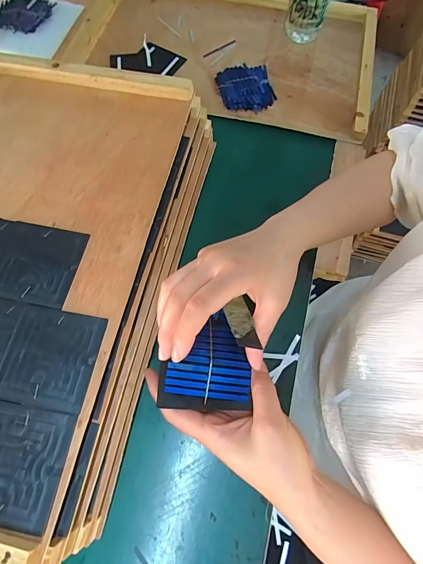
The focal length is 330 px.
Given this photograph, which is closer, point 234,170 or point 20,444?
point 20,444

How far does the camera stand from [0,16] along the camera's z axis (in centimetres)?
55.3

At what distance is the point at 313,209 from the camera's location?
33.6cm

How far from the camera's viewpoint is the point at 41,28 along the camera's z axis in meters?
0.556

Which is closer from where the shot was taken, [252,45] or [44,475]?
[44,475]

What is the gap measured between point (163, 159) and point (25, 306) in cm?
20.8

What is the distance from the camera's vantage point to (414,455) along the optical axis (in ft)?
0.782

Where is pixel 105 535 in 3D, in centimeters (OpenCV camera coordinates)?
(-10.2, 24.2, 32.7)

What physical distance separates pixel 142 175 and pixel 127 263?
0.105 metres

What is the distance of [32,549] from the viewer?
9.22 inches

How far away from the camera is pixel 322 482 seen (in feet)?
0.923

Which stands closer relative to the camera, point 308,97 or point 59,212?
point 59,212

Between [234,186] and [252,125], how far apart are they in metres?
0.106

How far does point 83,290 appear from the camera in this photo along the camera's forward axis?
1.013 ft

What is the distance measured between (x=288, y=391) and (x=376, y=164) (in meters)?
0.273

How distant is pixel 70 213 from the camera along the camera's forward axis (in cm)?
33.9

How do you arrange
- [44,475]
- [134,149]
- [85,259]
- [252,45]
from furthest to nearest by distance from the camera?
[252,45] → [134,149] → [85,259] → [44,475]

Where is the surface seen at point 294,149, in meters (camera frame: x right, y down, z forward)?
(0.123, -0.200, 0.489)

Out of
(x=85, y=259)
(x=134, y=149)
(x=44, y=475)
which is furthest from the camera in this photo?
(x=134, y=149)

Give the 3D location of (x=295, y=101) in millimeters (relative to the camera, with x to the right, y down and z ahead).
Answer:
(131, -284, 509)

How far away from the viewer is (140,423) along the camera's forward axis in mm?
358

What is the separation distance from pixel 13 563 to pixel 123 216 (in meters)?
0.281

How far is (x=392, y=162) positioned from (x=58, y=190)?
361 millimetres
